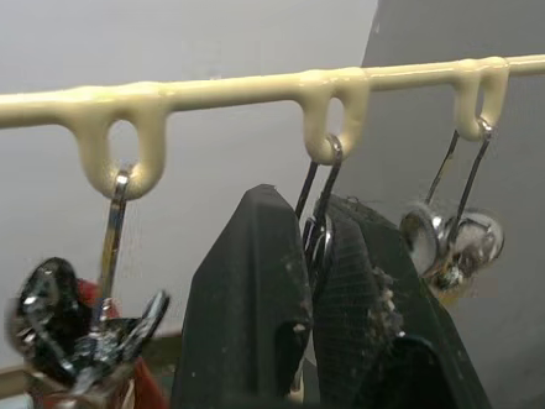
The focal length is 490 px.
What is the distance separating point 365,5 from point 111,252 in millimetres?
841

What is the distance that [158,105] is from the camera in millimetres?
94

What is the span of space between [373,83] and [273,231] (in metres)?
0.050

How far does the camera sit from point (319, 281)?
8.4 centimetres

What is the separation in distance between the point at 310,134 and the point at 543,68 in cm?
8.5

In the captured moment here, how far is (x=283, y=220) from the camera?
0.268ft

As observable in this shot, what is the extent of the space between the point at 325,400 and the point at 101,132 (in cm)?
6.1

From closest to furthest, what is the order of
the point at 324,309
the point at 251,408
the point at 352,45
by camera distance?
the point at 251,408 < the point at 324,309 < the point at 352,45

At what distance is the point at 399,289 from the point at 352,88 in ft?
0.169

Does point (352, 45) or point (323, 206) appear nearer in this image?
point (323, 206)

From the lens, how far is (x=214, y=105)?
9.9 cm

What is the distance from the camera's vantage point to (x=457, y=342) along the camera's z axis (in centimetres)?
6.8

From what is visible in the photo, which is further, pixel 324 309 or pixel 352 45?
pixel 352 45

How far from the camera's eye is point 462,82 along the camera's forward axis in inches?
5.03

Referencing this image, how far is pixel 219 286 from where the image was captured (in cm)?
7.1

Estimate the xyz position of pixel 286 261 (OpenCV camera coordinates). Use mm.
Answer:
(2, 8, 73)

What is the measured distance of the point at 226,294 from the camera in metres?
0.067

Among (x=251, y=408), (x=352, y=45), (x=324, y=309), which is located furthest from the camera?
(x=352, y=45)

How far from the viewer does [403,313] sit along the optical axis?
0.222 ft

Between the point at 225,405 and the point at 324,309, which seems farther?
the point at 324,309

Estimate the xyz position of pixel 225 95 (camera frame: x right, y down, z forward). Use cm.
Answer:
(-1.0, -2.2, 9.8)

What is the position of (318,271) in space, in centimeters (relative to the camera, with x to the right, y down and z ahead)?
(0.8, 1.1, 8.4)
